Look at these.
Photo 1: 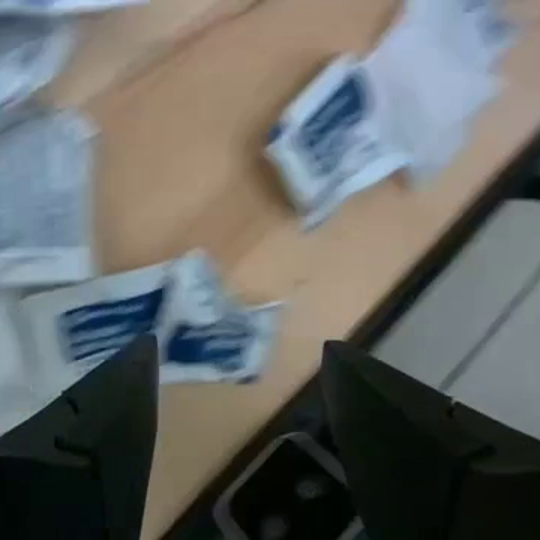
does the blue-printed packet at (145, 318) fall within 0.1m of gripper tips Yes
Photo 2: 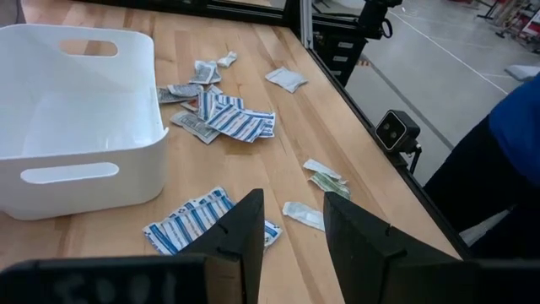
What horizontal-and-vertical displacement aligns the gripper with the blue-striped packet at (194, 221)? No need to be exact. Just 0.08m left and 0.09m down.
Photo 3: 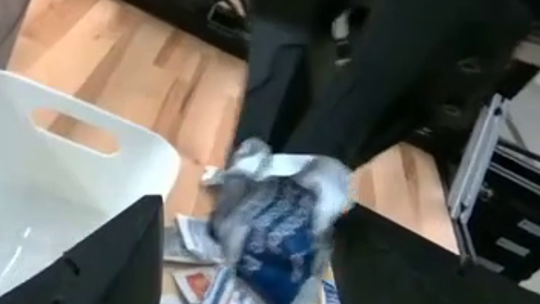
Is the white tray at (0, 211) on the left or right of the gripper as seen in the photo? Left for the white tray at (0, 211).
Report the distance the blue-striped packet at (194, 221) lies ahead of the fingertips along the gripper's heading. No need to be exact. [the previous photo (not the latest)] Looks like 0.12m.
